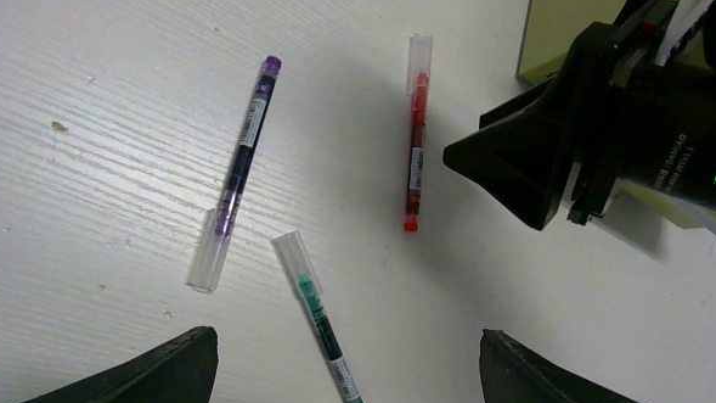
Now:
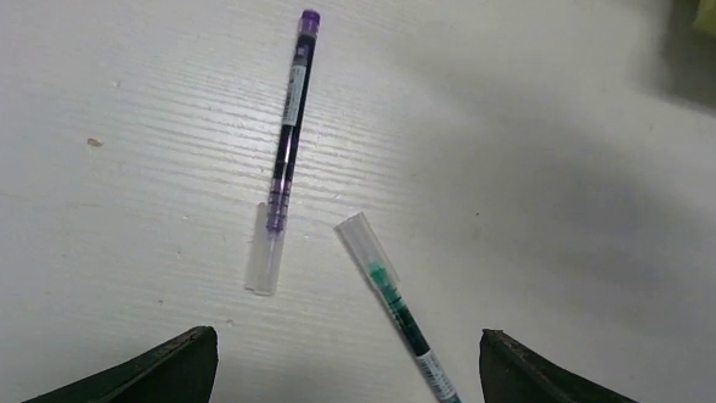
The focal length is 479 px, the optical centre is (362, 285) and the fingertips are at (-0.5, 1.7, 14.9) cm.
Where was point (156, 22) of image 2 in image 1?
[136, 34]
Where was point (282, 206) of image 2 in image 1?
[232, 214]
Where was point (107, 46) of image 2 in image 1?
[86, 43]
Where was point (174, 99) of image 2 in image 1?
[143, 103]
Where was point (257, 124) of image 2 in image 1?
[215, 140]
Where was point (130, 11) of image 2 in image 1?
[113, 18]
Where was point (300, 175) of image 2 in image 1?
[248, 191]
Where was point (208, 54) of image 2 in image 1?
[180, 72]
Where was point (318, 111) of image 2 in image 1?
[269, 139]
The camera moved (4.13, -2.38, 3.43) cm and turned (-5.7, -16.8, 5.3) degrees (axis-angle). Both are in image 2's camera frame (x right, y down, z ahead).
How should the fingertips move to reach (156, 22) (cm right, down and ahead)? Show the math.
Same point in image 1: (136, 34)
Lens distortion: small
With the camera's turn undone = (136, 34) rotated by (5.7, 16.8, -5.3) degrees = (261, 13)
Disparity in x = 261 − 156 = 105 px
Pixels from centre = 261 − 362 = -101 px
Depth = (focal length × move right − pixels from centre × move ahead) ÷ disparity = (479 × 4.13 − (-101) × 3.43) ÷ 105 = (1978.27 − (-346.43)) ÷ 105 = 2324.7 ÷ 105 = 22.1 cm
Right of the camera ≈ -9.7 cm
Down from the camera ≈ -12.3 cm
From the fingertips = (right, down, depth) − fingertips = (-9.7, -12.3, 22.1) − (-0.5, 1.7, 14.9) = (-9.2, -14.0, 7.2) cm
Is that point where the fingertips would close? no
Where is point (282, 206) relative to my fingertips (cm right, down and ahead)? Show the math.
Same point in image 1: (232, 214)
Lens distortion: small
With the camera's turn undone = (232, 214) rotated by (5.7, 16.8, -5.3) degrees = (366, 173)
Disparity in x = 366 − 282 = 84 px
Pixels from centre = 366 − 362 = 4 px
Depth = (focal length × move right − pixels from centre × move ahead) ÷ disparity = (479 × 4.13 − 4 × 3.43) ÷ 84 = (1978.27 − 13.72) ÷ 84 = 1964.55 ÷ 84 = 23.4 cm
Right of the camera = (x − centre x) × depth ÷ focal length = (282 − 362) × 23.4 ÷ 479 = -3.9 cm
Down from the camera = (y − centre y) × depth ÷ focal length = (206 − 285) × 23.4 ÷ 479 = -3.9 cm
From the fingertips = (right, down, depth) − fingertips = (-3.9, -3.9, 23.4) − (-0.5, 1.7, 14.9) = (-3.4, -5.6, 8.5) cm
Is that point where the fingertips would close? no
